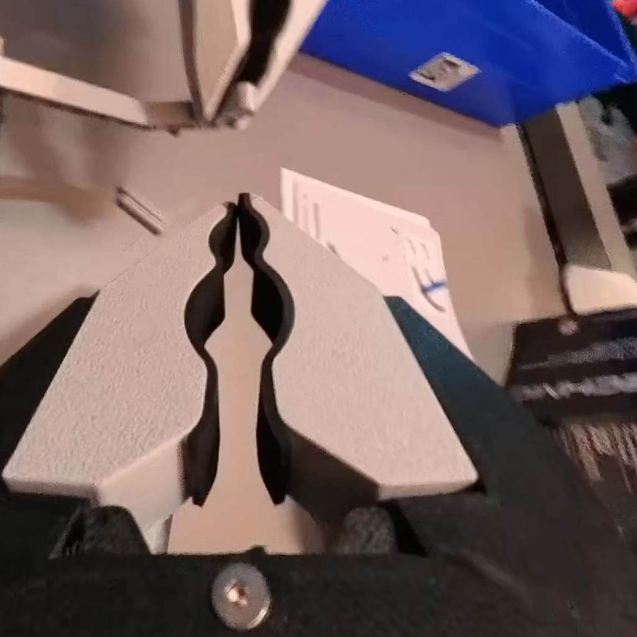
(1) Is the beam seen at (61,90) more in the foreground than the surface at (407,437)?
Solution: No.
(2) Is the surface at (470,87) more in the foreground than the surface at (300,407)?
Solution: No.
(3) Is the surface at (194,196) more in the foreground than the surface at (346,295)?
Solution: No.
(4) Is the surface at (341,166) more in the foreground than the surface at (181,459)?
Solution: No.
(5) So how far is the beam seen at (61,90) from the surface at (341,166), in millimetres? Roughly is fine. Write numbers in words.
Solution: Two hundred millimetres.
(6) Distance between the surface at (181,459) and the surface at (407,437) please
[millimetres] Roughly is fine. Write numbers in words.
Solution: Thirty-two millimetres.
